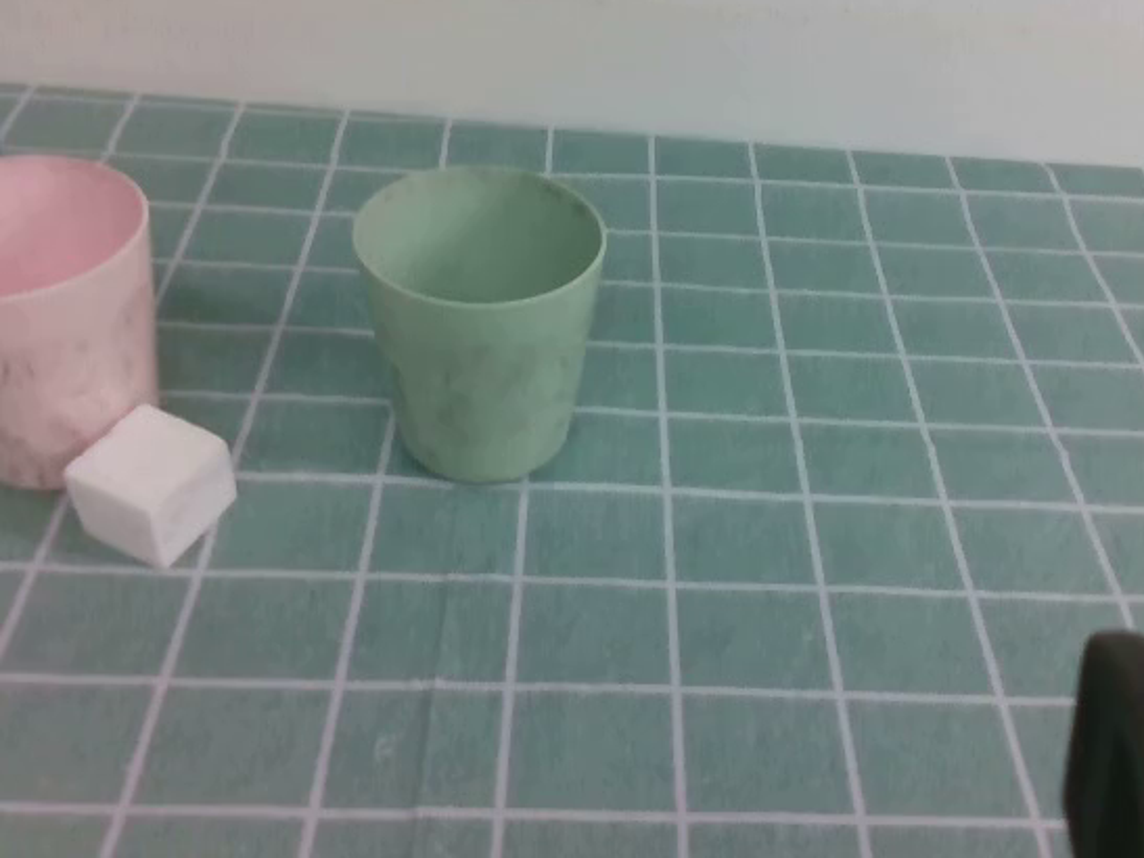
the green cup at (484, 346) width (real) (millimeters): 67
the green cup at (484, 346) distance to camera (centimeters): 38
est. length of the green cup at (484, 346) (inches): 4
